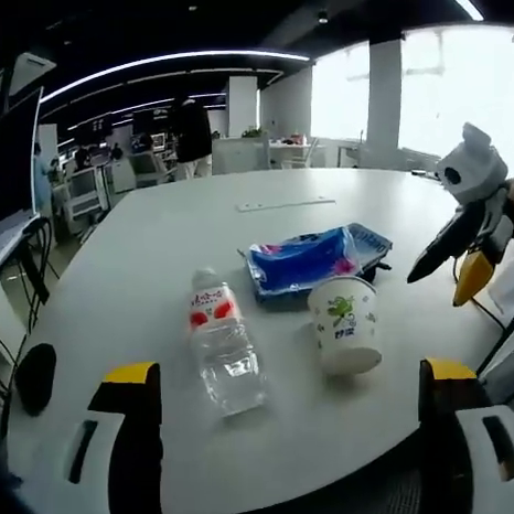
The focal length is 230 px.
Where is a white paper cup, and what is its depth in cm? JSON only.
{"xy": [346, 323], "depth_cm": 18.9}
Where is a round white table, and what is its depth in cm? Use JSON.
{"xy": [161, 237], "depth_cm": 45.4}
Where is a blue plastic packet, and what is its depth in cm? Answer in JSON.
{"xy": [302, 259], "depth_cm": 30.0}
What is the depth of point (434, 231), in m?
0.521
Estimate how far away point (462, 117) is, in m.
1.592
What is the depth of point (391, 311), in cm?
27.7
